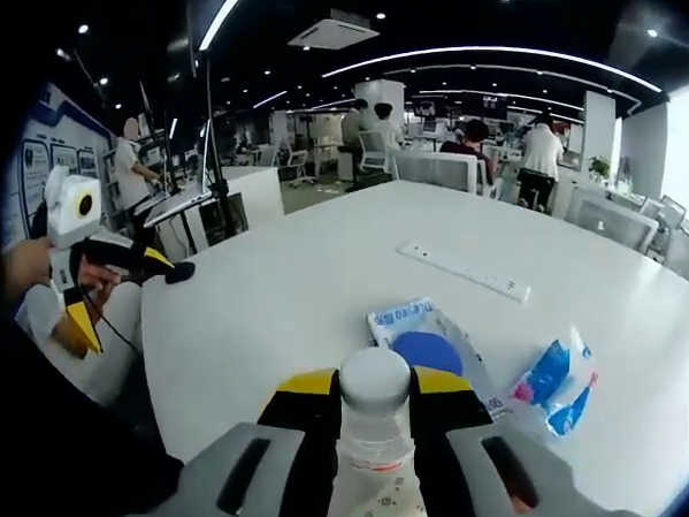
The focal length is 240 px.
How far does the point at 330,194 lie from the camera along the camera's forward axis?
3.660 metres

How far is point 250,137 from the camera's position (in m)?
5.021

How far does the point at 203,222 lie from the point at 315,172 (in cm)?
325.2

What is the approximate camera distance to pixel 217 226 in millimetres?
2007

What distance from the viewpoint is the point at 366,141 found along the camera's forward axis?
286.6 centimetres

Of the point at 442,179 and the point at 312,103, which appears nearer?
the point at 442,179

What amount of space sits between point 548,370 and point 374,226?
565 mm

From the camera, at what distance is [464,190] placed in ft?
3.339

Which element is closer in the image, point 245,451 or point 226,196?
point 245,451

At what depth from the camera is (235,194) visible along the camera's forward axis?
1989 mm

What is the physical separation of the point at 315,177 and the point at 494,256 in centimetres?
453.4

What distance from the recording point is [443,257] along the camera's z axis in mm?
510

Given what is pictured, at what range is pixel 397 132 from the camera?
273.2 cm

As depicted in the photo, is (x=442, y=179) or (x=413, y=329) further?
(x=442, y=179)

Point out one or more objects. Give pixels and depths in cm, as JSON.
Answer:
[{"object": "long white strip", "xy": [462, 272], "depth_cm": 45.4}, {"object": "blue-and-white pouch", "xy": [558, 377], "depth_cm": 17.5}, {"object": "bottle", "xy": [374, 441], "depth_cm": 10.3}, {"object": "packet", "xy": [431, 351], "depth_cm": 28.5}, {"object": "table", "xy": [281, 290], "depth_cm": 46.5}]

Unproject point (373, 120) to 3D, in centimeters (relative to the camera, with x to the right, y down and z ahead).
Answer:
(34.8, -186.7, 289.7)

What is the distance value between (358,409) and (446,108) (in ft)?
13.283

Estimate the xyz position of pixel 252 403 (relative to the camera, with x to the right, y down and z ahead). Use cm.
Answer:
(-12.4, 18.5, 25.8)
